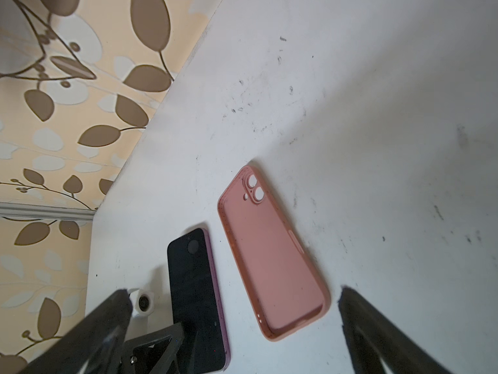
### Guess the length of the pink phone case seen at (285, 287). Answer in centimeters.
A ruler laid along the pink phone case seen at (285, 287) would read about 15.4 cm.

